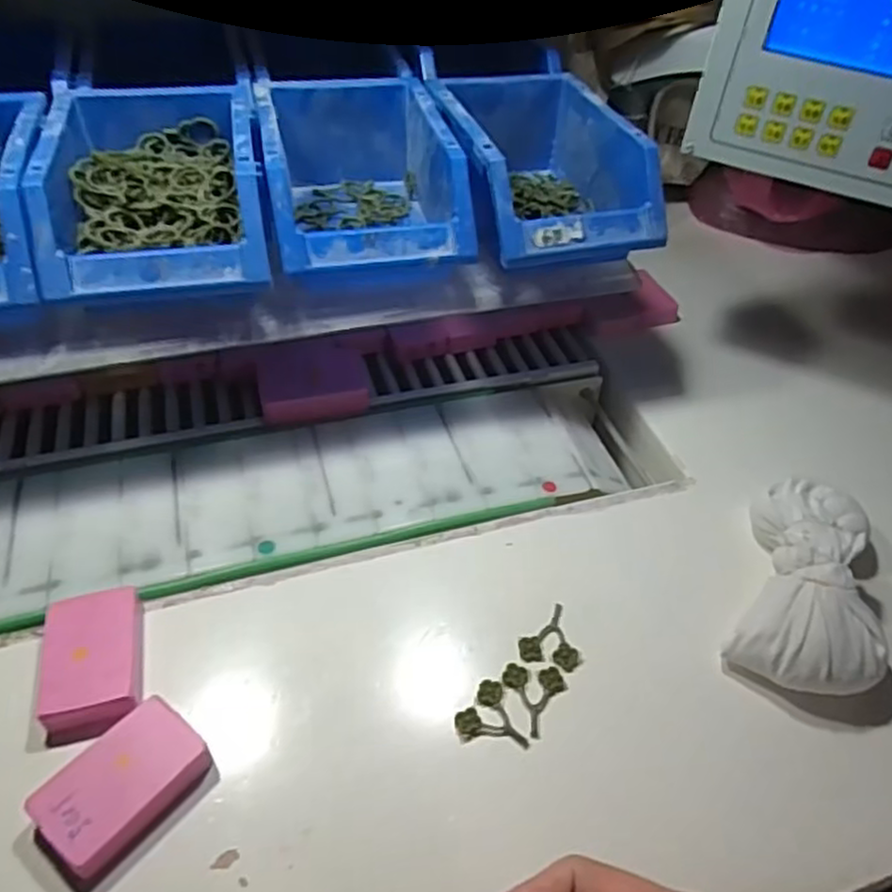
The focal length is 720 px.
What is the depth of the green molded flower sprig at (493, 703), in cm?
38.2
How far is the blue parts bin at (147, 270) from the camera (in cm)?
46.2
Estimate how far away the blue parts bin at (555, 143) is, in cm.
52.8
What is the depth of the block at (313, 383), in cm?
53.9
